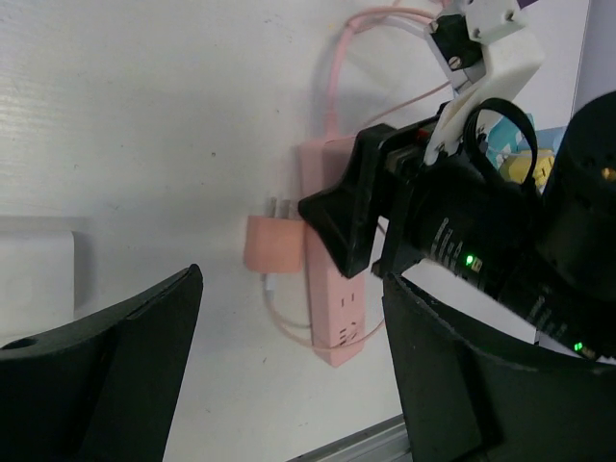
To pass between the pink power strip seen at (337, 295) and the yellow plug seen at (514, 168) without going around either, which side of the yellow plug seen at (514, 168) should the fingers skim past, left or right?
Left.
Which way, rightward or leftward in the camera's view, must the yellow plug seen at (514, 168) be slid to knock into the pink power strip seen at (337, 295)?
Leftward.
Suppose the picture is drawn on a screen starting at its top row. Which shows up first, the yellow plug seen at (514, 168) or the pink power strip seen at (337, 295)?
The yellow plug.
